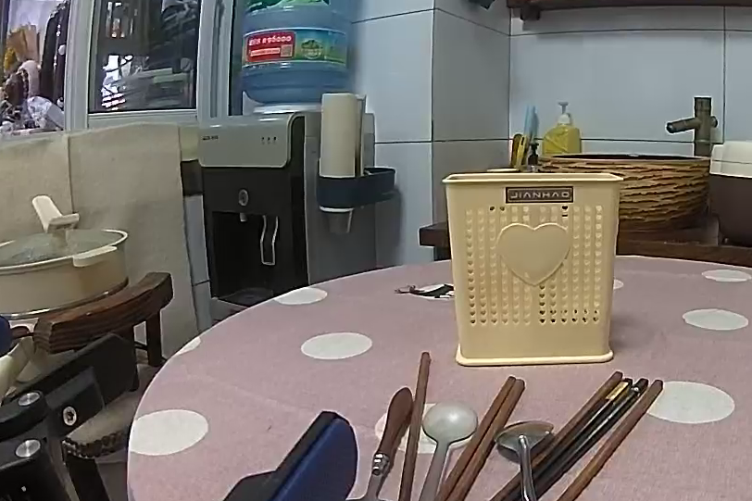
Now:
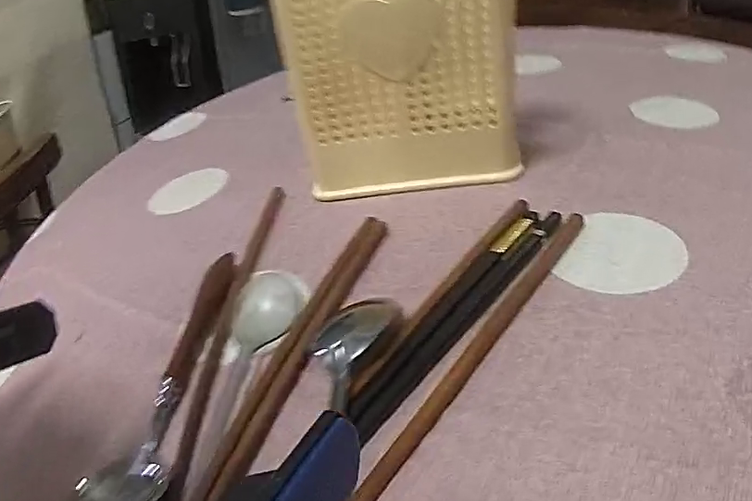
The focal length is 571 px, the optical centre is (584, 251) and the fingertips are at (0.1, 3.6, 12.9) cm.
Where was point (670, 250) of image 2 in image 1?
[722, 401]
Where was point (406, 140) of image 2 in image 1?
[534, 327]
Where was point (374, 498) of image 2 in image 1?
out of view
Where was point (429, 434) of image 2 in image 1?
[585, 489]
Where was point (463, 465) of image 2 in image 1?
out of view
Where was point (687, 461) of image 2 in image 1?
[745, 499]
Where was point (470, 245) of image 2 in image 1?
[591, 395]
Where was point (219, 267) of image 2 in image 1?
[401, 396]
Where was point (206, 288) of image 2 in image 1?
[395, 407]
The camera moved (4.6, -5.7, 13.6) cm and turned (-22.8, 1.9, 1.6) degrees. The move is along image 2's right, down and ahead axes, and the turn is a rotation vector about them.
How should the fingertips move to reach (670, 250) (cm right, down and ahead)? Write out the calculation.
Match in image 1: (722, 401)
Lens distortion: too large to triangulate
Depth ≈ 27.8 cm
Right of the camera = (x − centre x) × depth / focal length = (670 − 584) × 27.8 / 571 = 4.2 cm
Down from the camera = (y − centre y) × depth / focal length = (250 − 251) × 27.8 / 571 = 0.0 cm
Offset = (right, down, depth) − fingertips = (4.2, 0.0, 27.8) − (0.1, 3.6, 12.9) = (4.1, -3.6, 14.9) cm
Is that point where the fingertips would close? no
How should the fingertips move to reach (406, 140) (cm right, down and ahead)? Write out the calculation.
Match in image 1: (534, 327)
Lens distortion: too large to triangulate
Depth ≈ 31.6 cm
Right of the camera ≈ -10.4 cm
Down from the camera ≈ -6.5 cm
Offset = (right, down, depth) − fingertips = (-10.4, -6.5, 31.6) − (0.1, 3.6, 12.9) = (-10.5, -10.1, 18.7) cm
Is that point where the fingertips would close? no
